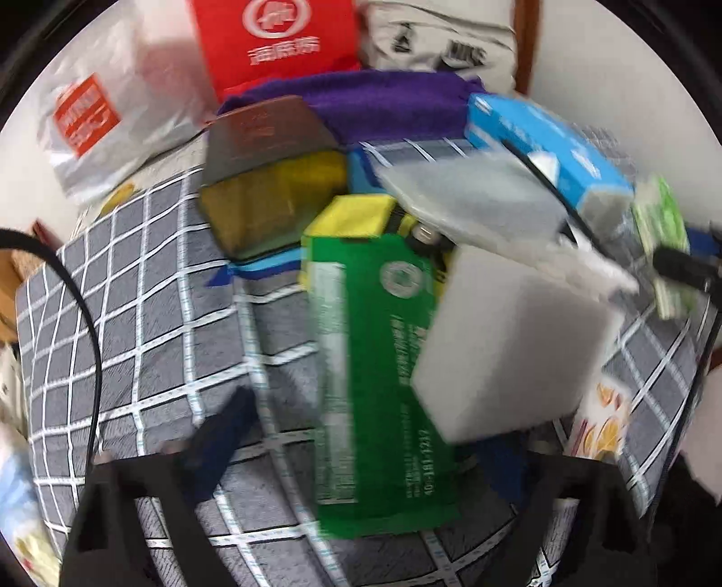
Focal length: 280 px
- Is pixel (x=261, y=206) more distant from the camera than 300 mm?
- no
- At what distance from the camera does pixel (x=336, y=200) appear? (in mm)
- 132 mm
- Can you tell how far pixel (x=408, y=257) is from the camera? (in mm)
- 119 mm
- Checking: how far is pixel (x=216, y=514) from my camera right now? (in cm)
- 9.0 cm
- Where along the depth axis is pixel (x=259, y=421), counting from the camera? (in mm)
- 106 mm
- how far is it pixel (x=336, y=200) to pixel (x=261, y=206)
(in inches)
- 1.6 in
